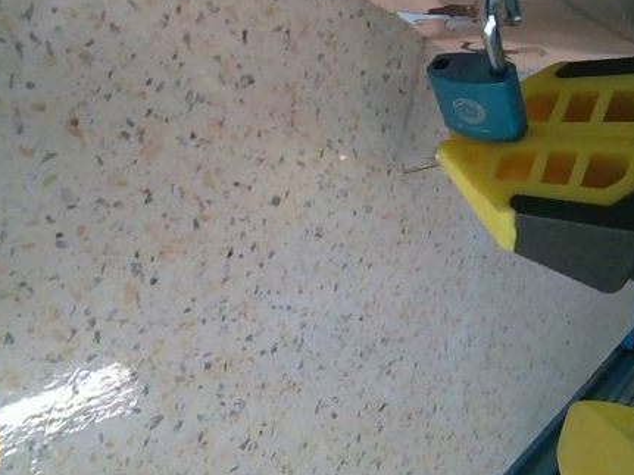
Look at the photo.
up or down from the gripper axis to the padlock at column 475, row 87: Up
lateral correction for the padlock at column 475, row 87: Right: 53mm
